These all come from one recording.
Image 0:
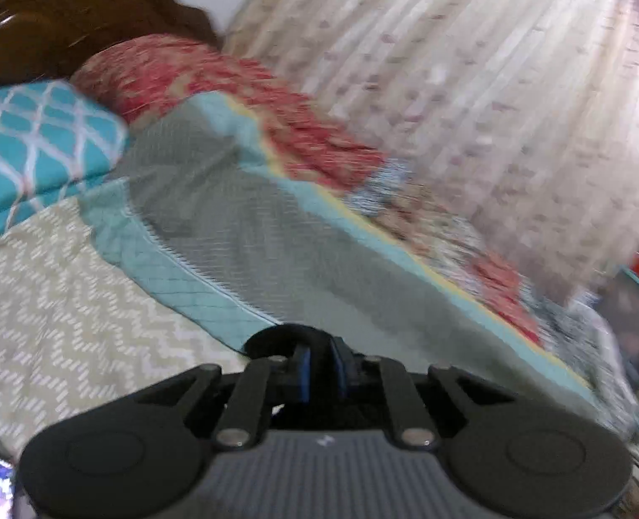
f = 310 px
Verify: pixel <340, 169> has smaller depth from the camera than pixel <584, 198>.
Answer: Yes
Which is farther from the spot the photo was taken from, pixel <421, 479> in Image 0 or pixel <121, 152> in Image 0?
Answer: pixel <121, 152> in Image 0
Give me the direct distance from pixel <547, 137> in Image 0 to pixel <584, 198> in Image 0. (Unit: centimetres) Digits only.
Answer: 34.1
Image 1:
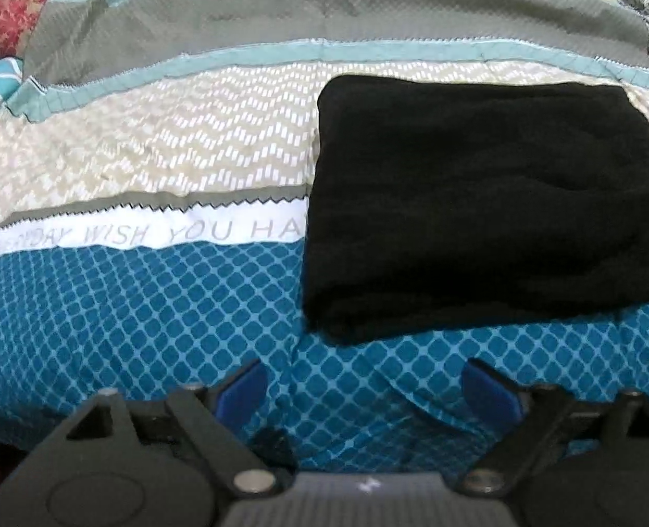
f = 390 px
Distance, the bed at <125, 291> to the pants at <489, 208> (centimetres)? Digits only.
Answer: 22.6
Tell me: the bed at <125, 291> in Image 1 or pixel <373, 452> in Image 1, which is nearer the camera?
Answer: pixel <373, 452> in Image 1
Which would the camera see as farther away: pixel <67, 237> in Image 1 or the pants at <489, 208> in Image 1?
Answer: pixel <67, 237> in Image 1
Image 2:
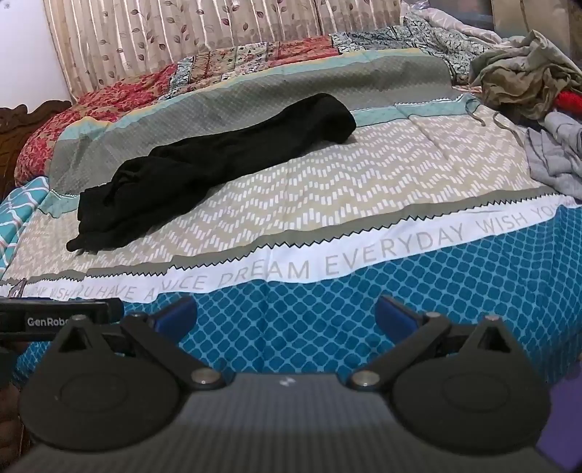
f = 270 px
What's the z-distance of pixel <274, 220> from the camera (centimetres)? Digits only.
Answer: 30.6
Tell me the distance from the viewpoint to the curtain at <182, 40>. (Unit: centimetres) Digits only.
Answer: 103.4
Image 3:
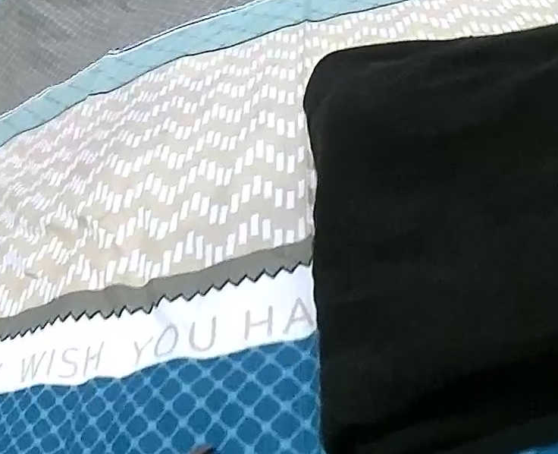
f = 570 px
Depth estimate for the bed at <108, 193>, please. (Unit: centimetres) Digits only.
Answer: 38.9
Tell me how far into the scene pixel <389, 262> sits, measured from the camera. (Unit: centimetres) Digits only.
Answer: 20.8
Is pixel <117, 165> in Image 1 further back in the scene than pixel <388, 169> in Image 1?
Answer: Yes
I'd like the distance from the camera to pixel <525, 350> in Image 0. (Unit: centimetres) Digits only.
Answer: 58.2
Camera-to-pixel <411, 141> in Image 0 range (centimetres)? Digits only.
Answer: 107.0
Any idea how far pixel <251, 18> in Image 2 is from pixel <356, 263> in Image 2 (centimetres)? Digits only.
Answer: 137.5
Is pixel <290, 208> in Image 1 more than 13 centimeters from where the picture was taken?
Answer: Yes
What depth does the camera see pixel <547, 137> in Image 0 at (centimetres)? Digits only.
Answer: 95.9
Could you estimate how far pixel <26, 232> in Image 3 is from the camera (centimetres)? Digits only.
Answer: 40.9
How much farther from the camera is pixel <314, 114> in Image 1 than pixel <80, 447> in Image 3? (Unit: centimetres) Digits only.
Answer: 11.9
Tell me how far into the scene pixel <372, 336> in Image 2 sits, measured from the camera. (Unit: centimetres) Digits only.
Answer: 17.9
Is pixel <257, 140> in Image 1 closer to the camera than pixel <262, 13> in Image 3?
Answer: Yes
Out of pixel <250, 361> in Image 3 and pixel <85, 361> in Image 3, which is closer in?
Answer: pixel <250, 361> in Image 3
